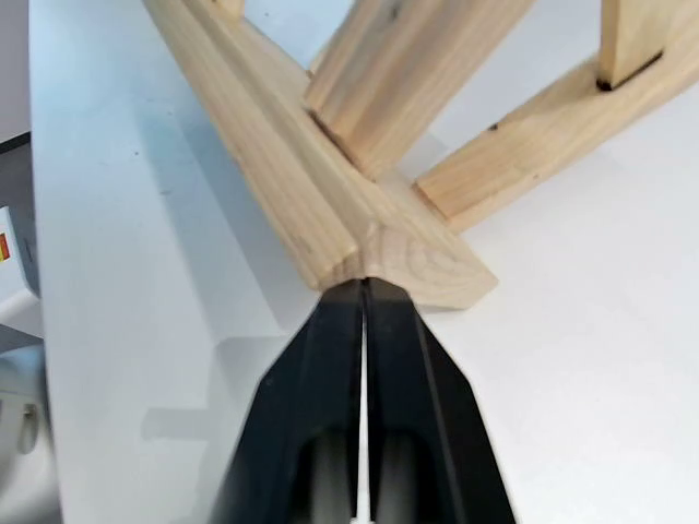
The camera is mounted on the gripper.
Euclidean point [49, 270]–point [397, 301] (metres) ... 0.268
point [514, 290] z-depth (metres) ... 0.185
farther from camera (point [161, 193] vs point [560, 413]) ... point [161, 193]
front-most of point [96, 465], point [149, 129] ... point [96, 465]
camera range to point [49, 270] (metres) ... 0.229
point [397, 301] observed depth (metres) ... 0.078
